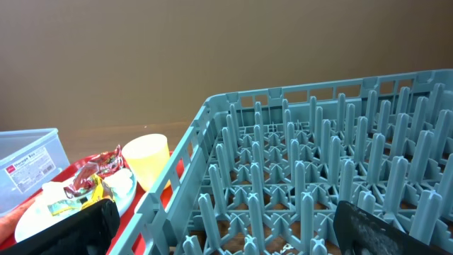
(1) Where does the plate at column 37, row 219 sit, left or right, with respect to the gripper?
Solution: left
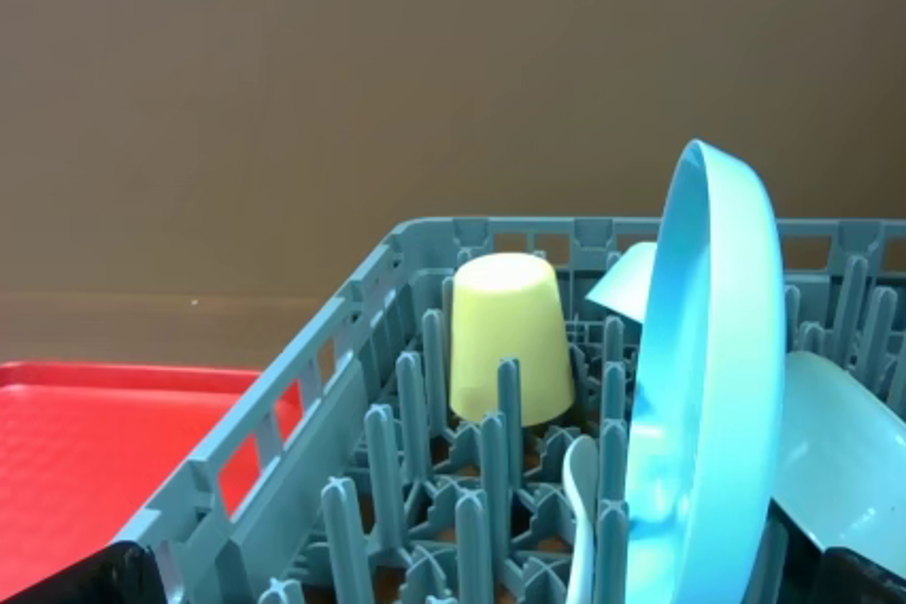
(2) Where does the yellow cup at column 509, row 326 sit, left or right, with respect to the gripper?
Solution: right
